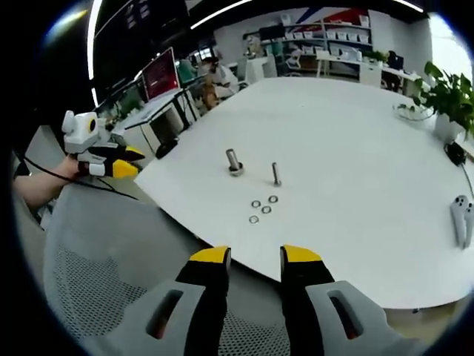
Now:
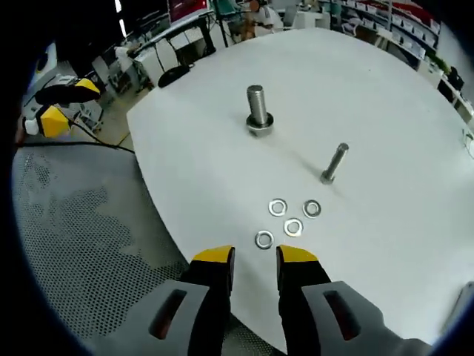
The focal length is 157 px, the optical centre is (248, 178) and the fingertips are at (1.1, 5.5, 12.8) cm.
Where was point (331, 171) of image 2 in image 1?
[277, 179]
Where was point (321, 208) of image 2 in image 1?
[277, 198]
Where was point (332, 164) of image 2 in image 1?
[275, 175]
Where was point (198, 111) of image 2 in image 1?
[196, 170]
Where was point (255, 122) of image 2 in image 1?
[233, 169]
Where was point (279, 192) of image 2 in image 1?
[253, 199]
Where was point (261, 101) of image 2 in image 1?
[234, 157]
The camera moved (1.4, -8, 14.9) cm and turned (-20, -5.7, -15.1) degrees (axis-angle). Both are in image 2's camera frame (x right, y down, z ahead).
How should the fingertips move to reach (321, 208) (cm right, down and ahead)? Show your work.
In image 1: (277, 198)
Lens distortion: small
Without the rotation = (277, 198) rotated by (20, 5.7, 15.1) degrees = (295, 152)
Shift in y = 152 - 208 = -56 px
Pixels from centre = 152 - 178 = -26 px
Depth = (focal length · move down - pixels from centre · move ahead) / shift = (157 · (-8) - (-26) · 14.9) / (-56) = (-1256 - (-387.4)) / (-56) = -868.6 / (-56) = 15.5 cm
Right of the camera ≈ 7.8 cm
Down from the camera ≈ 3.3 cm
Offset = (right, down, depth) - fingertips = (7.8, 3.3, 15.5) - (1.1, 5.5, 12.8) = (6.7, -2.2, 2.7) cm
Is that point where the fingertips would close? no
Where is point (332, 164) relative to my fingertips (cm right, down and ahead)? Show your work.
In image 1: (275, 175)
Lens distortion: small
Without the rotation = (275, 175) rotated by (20, 5.7, 15.1) degrees = (301, 128)
Shift in y = 128 - 164 = -36 px
Pixels from centre = 128 - 178 = -50 px
Depth = (focal length · move down - pixels from centre · move ahead) / shift = (157 · (-8) - (-50) · 14.9) / (-36) = (-1256 - (-745)) / (-36) = -511 / (-36) = 14.2 cm
Right of the camera ≈ 8.4 cm
Down from the camera ≈ -1.4 cm
Offset = (right, down, depth) - fingertips = (8.4, -1.4, 14.2) - (1.1, 5.5, 12.8) = (7.3, -6.9, 1.4) cm
Is that point where the fingertips would close? no
